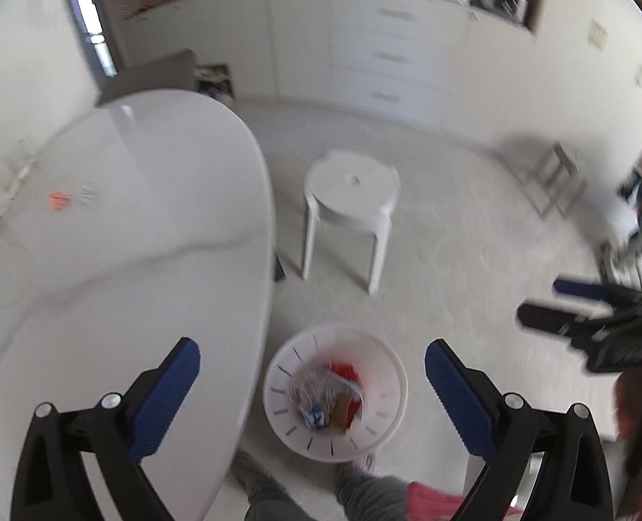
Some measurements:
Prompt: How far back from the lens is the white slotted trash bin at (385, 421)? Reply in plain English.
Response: Relative to the camera, the white slotted trash bin at (385, 421) sits at a depth of 44.5 cm.

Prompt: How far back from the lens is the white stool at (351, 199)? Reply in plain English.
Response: Relative to the camera, the white stool at (351, 199) sits at a depth of 76.3 cm.

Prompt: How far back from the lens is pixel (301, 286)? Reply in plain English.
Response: Relative to the camera, pixel (301, 286) sits at a depth of 109.5 cm.

